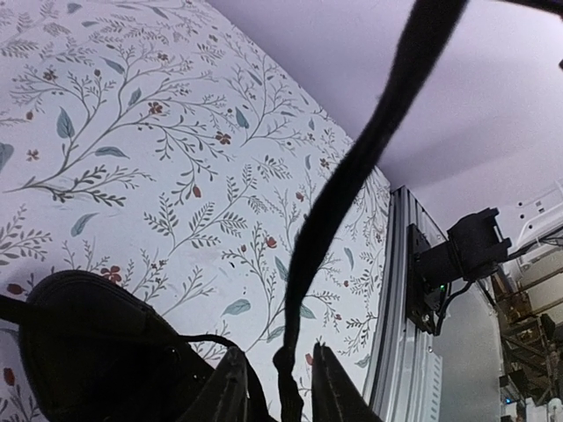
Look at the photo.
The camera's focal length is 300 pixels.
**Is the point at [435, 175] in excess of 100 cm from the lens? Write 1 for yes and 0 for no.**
0

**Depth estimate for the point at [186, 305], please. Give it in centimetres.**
18.8

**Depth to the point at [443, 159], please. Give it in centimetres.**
53.6

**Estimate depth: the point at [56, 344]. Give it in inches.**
3.8

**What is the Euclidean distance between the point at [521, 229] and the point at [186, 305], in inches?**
15.7

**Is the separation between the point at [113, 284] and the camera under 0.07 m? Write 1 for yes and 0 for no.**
0

